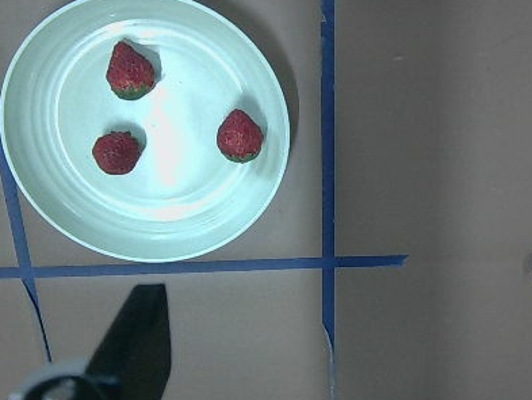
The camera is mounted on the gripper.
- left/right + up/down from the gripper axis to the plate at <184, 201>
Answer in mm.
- 112 millimetres to the left; 68 millimetres down.
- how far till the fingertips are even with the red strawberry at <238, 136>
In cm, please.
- 27.4 centimetres.
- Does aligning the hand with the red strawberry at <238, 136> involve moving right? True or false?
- False.
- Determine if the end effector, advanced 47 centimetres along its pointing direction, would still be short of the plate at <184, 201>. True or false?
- False.
